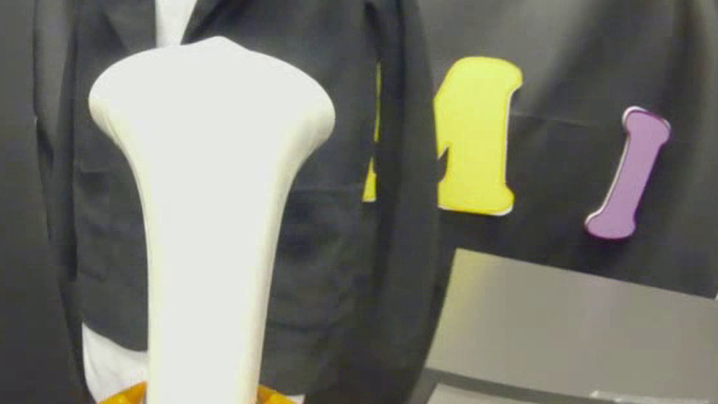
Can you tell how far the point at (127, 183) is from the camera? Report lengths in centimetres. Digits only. 40.6
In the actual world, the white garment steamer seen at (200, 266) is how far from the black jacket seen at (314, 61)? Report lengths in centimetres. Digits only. 28.6
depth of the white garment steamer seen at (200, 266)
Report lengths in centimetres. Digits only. 11.9
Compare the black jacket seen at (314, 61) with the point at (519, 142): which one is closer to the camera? black jacket seen at (314, 61)
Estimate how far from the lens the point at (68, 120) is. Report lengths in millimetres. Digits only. 437
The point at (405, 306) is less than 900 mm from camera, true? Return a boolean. True
